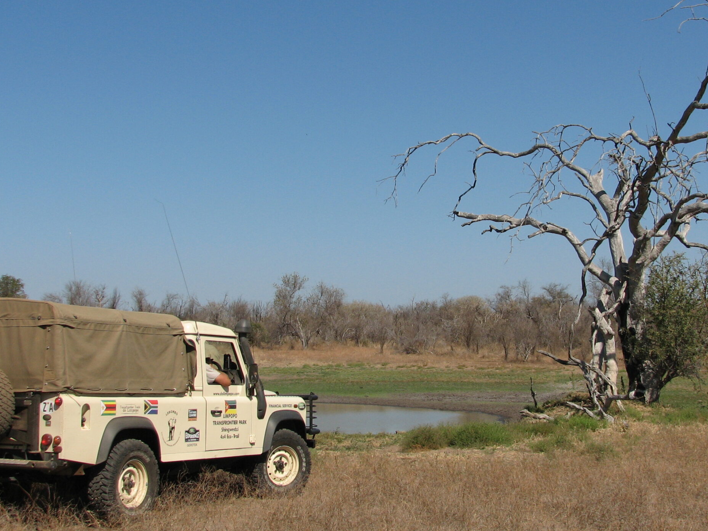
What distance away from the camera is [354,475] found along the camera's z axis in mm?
12334

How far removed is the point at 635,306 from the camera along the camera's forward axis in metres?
21.8

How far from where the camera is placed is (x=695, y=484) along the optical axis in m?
10.8

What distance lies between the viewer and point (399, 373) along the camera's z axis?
1973 inches

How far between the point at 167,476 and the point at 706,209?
15363mm

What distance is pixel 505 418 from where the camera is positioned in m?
26.0

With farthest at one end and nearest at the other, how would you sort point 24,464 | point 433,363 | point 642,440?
point 433,363
point 642,440
point 24,464

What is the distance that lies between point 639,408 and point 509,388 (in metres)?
16.9

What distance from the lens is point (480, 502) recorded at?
9832 mm

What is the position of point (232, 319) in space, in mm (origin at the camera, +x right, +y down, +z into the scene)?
(-10805, 4806, 70630)

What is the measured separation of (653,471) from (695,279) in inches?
456

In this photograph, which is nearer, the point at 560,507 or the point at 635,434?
the point at 560,507

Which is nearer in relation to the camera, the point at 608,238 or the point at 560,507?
the point at 560,507

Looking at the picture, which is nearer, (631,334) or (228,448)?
(228,448)

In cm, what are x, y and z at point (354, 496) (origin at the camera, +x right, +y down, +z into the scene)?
(1, 303, 1029)

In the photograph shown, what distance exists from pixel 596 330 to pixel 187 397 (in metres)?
14.3

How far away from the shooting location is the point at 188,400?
9986 millimetres

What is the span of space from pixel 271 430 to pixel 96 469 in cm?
279

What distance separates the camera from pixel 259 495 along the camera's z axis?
1082 cm

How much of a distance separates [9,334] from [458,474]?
22.5 feet

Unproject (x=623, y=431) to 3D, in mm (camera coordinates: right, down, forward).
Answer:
(6372, 3919, 18270)

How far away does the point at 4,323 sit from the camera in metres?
8.94

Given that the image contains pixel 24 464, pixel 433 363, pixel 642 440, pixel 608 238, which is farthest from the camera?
pixel 433 363
